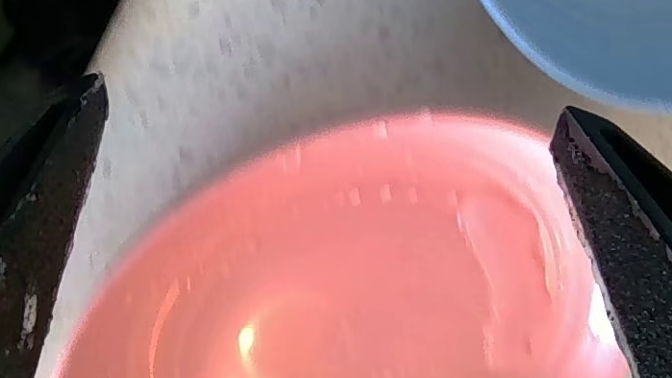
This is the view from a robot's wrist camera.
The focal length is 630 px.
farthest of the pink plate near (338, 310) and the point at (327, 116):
pink plate near (338, 310)
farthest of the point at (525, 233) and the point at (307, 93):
point at (525, 233)
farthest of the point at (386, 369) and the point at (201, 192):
point at (386, 369)
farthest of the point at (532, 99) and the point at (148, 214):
point at (532, 99)
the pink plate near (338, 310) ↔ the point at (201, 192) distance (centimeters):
7.6
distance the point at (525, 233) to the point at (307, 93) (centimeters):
10.5
